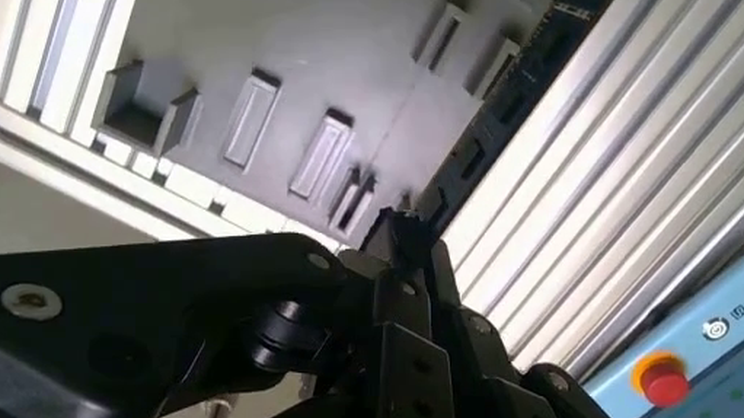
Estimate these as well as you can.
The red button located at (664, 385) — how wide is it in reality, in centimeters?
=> 2.9 cm
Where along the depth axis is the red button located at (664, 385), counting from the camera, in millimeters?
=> 381 mm
